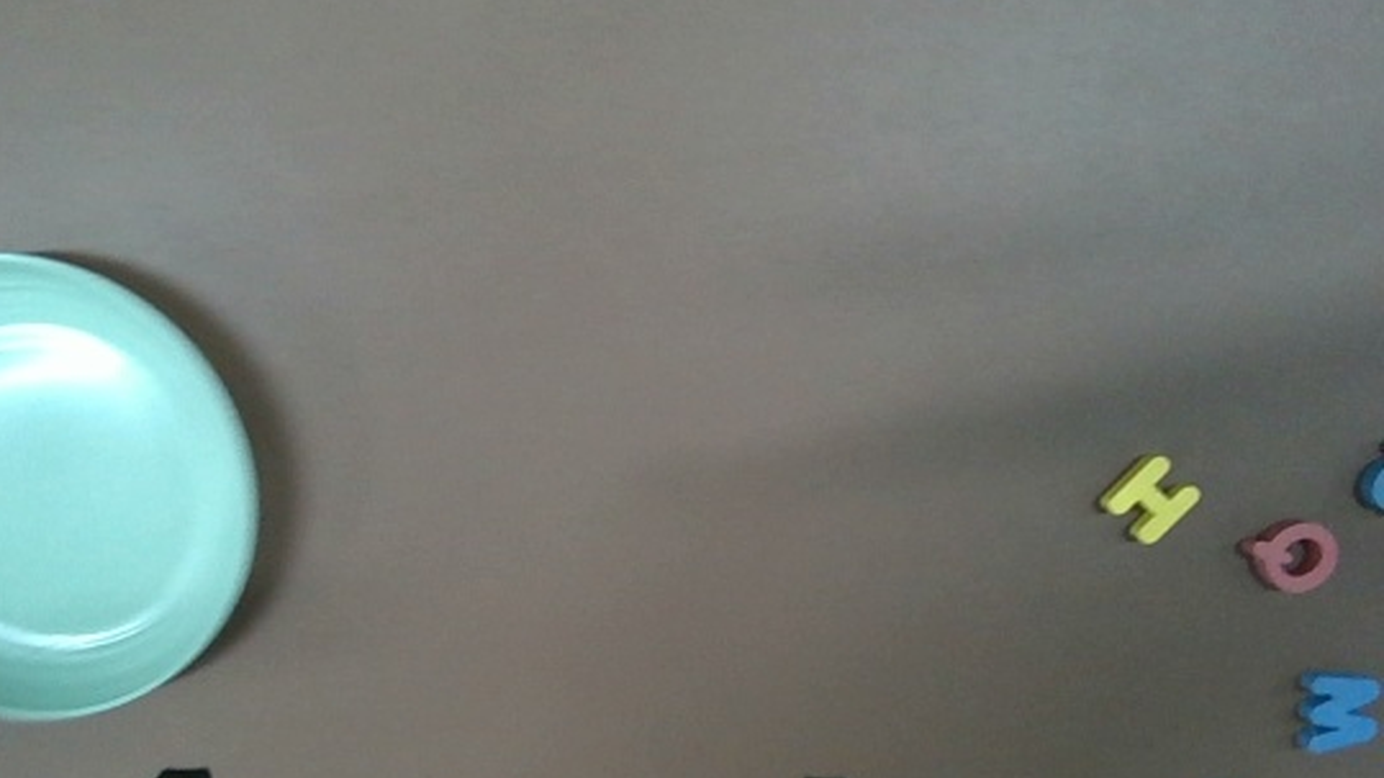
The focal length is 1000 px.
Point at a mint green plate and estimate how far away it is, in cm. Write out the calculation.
Location: (11, 471)
Endpoints: (11, 255), (11, 717)
Span in pixels = 717 - 255 = 462 px
Actual span ~ 20.0 cm
Distance = focal length * actual span / span in pixels = 1000 * 20.0 / 462 = 43.3 cm
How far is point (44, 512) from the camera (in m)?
0.436
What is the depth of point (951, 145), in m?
0.415
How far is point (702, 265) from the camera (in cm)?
42.3
